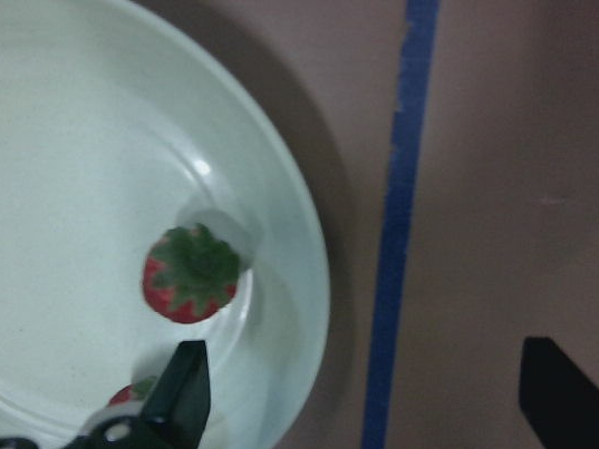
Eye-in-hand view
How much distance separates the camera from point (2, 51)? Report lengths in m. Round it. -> Maybe 0.17 m.
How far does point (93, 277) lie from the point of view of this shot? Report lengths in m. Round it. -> Estimated at 0.20 m.
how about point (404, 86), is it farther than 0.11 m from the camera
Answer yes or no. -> Yes
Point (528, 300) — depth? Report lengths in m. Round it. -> It's about 0.18 m away.
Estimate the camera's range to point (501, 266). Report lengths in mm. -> Maybe 177 mm.
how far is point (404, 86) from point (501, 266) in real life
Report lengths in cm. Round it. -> roughly 7 cm
